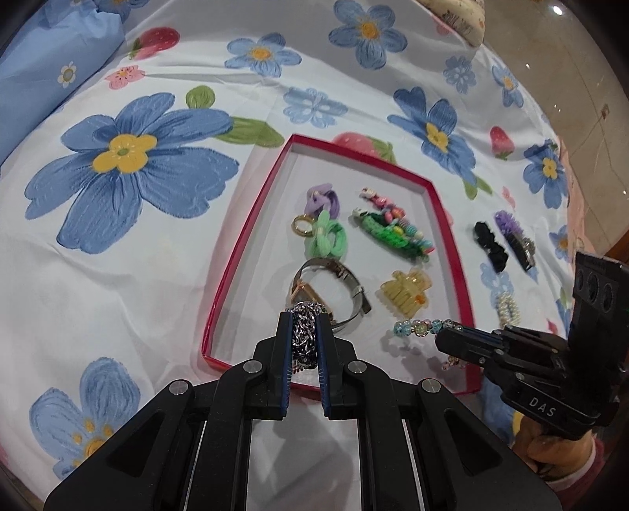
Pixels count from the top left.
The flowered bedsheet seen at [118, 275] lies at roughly 14.5cm from the camera.
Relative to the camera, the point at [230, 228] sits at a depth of 20.6cm.
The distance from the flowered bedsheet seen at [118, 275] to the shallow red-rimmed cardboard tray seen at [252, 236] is 11.8cm.
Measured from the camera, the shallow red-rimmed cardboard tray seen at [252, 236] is 20.5cm away.
